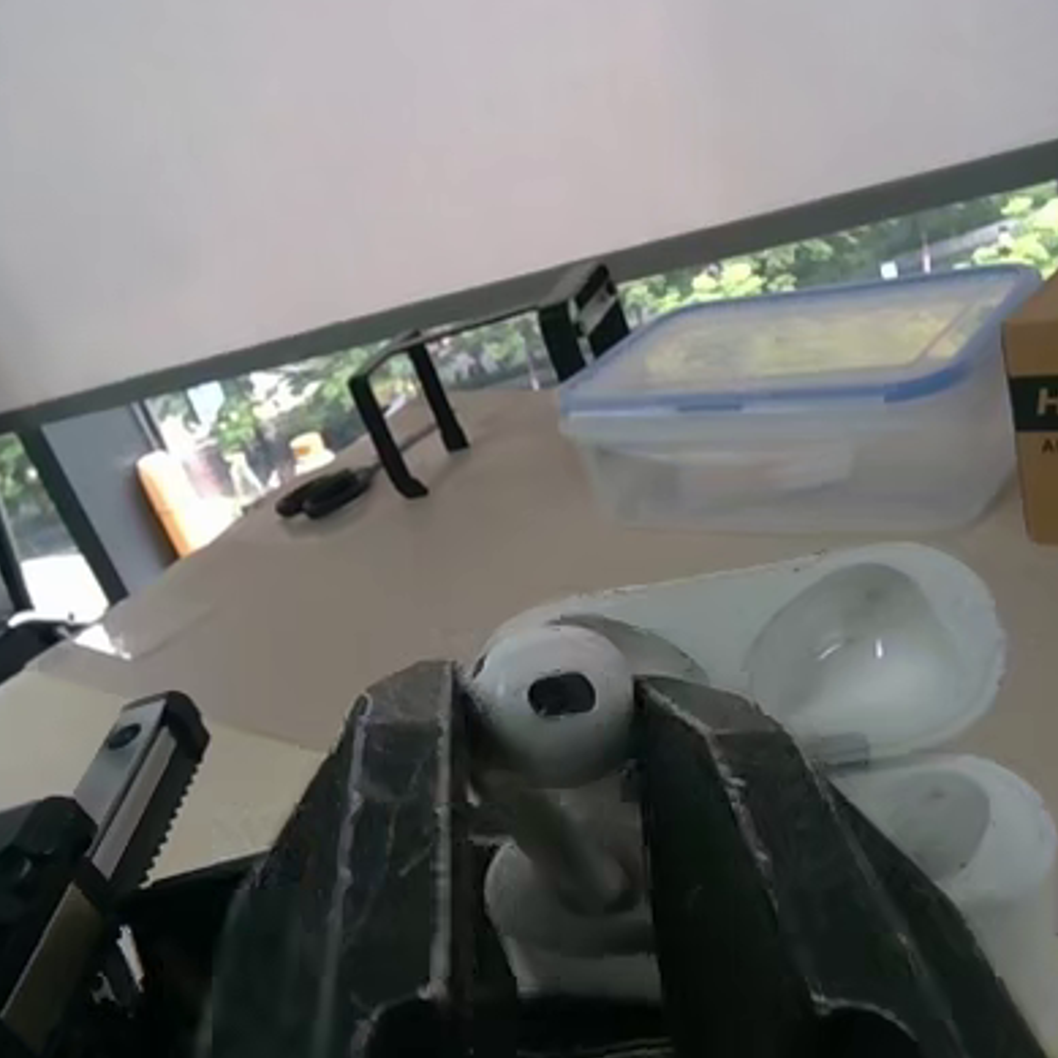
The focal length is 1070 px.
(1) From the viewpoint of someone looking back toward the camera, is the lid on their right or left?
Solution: Left
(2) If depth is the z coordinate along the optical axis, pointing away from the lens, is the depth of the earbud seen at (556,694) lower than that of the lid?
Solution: Yes
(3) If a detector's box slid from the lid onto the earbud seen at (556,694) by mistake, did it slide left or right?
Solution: Left
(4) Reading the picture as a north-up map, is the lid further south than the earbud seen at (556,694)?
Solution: No
